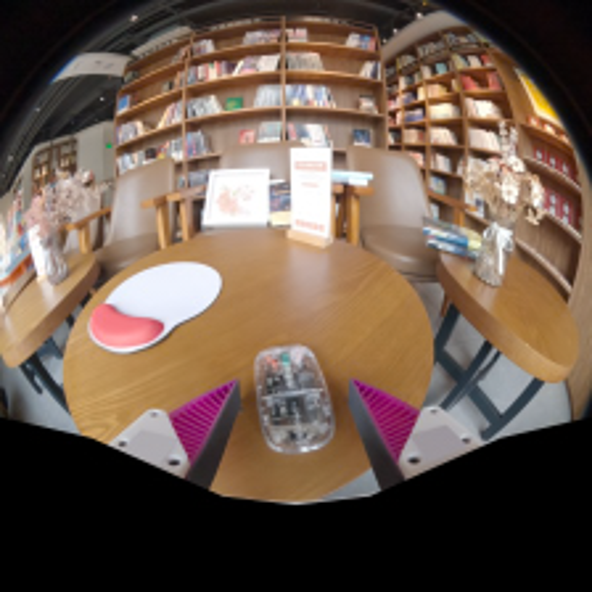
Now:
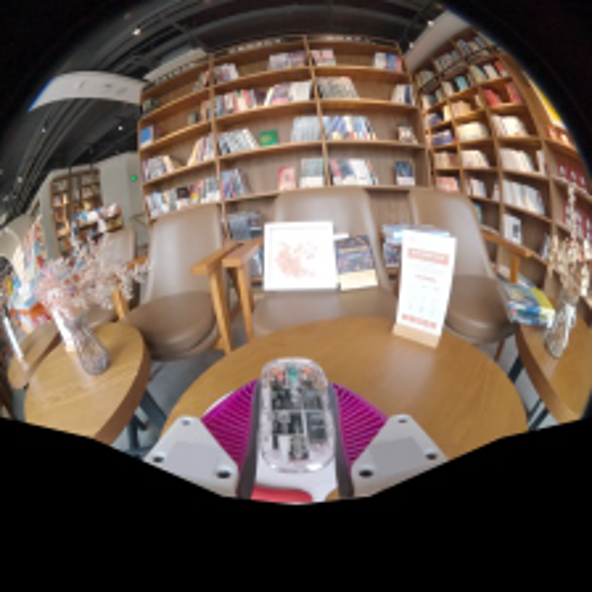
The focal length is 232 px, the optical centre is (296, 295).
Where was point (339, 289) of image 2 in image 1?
[269, 225]
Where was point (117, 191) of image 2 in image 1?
[92, 159]
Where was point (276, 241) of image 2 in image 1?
[218, 185]
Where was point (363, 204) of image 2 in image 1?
hidden
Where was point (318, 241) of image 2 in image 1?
[255, 185]
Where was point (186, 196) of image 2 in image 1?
[153, 157]
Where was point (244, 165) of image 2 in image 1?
[208, 128]
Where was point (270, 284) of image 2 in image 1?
[209, 220]
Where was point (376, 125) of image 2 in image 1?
[339, 95]
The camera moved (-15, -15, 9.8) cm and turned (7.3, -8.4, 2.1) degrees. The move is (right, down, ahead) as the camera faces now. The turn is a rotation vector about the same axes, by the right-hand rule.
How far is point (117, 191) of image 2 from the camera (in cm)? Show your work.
Match in image 1: (92, 159)
Lens distortion: too large to triangulate
Depth ≈ 452.2 cm
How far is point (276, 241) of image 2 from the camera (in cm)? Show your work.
Match in image 1: (218, 185)
Lens distortion: too large to triangulate
Depth ≈ 97.6 cm
